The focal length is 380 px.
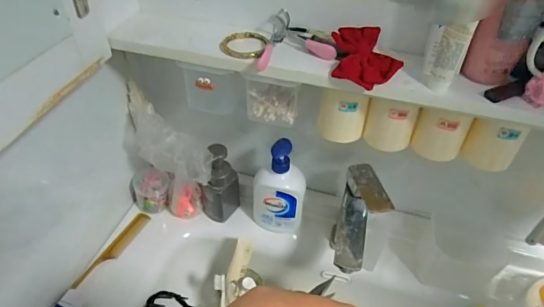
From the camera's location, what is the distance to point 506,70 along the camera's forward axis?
0.43 m

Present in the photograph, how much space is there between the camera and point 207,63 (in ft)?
1.59

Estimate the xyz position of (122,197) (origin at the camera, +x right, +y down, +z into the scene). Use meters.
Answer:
(-0.270, 0.079, 0.689)

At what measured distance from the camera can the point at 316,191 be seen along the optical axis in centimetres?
70.9

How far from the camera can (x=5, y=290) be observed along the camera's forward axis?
1.597 ft

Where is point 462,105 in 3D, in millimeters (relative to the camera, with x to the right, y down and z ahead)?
(218, -55, 438)

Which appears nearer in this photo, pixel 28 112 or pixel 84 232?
pixel 28 112

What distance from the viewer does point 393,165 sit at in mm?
673

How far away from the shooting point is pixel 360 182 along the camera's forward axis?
0.57 metres

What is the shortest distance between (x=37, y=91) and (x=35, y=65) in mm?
26

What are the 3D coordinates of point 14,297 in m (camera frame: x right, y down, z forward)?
(-0.341, 0.189, 0.505)

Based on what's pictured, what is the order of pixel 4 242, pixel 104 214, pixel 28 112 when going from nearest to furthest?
pixel 28 112
pixel 4 242
pixel 104 214

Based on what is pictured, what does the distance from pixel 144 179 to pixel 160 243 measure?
4.84 inches

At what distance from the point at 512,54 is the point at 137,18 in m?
0.48

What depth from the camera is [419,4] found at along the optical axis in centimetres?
46.4

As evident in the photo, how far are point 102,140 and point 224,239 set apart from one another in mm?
278

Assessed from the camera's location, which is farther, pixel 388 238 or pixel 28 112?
pixel 388 238

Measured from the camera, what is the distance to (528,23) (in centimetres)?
39.6

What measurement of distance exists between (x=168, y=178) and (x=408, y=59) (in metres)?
0.46

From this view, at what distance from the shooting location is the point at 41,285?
548 millimetres

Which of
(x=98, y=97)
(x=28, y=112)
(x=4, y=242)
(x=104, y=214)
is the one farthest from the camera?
(x=104, y=214)

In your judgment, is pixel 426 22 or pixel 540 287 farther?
pixel 540 287

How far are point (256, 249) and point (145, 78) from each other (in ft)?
1.24
